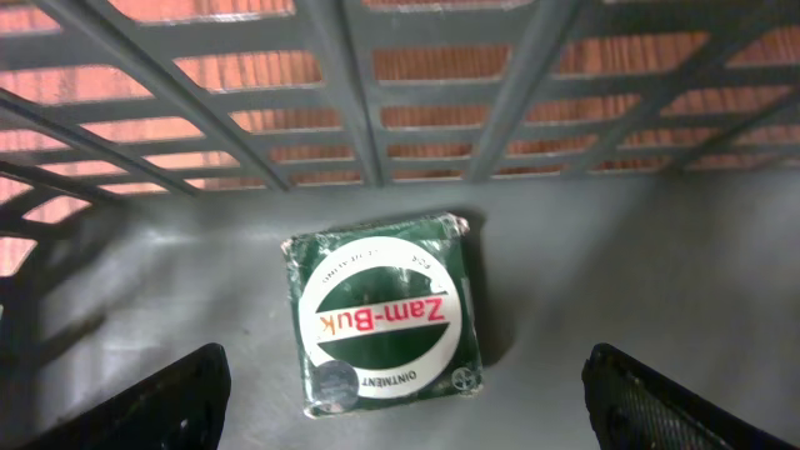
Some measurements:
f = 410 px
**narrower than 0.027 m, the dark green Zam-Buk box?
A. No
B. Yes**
A.

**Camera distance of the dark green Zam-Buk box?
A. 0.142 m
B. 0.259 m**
A.

